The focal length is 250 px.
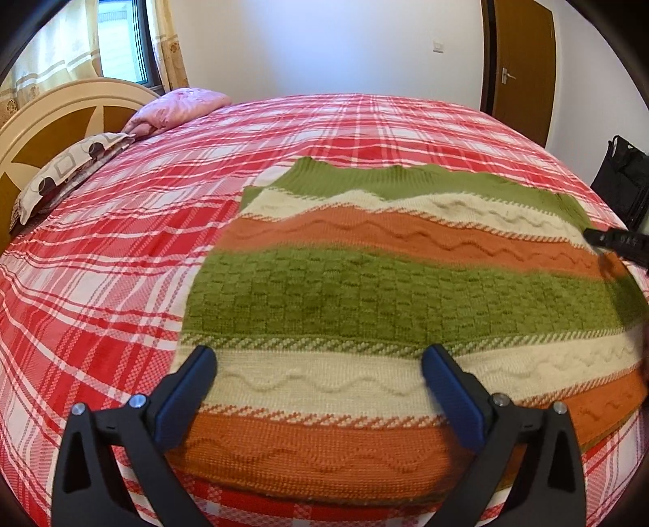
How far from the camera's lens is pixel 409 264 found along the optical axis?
0.404 feet

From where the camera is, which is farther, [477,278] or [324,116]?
[324,116]

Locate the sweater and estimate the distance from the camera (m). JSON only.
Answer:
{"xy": [365, 308], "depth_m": 0.112}

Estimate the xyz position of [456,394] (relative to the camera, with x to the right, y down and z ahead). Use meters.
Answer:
(0.049, 0.042, 0.071)

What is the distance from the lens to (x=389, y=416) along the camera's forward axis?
0.084 meters

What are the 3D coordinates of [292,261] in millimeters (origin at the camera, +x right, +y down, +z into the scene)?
(-12, -8, 123)

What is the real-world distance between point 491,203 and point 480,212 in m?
0.019

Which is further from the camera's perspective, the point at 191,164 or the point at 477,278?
the point at 191,164

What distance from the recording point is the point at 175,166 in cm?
36.7

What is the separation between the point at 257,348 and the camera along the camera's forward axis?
0.107m

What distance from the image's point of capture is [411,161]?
270 mm

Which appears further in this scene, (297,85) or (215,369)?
(297,85)

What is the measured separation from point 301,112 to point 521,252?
0.644 m

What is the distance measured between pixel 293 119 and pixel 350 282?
53.9 cm

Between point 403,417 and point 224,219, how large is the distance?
0.674ft

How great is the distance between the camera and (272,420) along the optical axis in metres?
0.085

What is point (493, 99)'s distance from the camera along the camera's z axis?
1.273 metres

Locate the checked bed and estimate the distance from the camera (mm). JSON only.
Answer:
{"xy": [122, 251], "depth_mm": 200}

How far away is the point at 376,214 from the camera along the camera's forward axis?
5.58 inches
